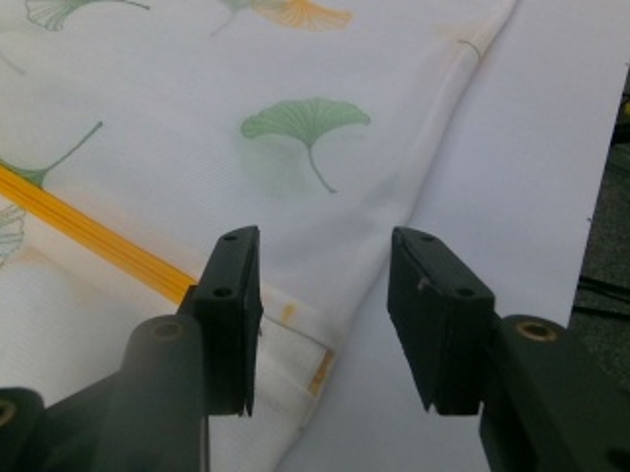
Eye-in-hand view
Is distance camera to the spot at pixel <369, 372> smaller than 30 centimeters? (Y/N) Y
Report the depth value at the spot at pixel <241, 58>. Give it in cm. 20.9 centimeters
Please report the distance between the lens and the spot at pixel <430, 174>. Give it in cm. 18.8 centimeters
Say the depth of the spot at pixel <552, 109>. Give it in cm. 22.0 centimeters
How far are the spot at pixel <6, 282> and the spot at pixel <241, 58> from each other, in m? 0.143 meters
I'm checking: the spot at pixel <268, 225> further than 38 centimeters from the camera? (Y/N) N
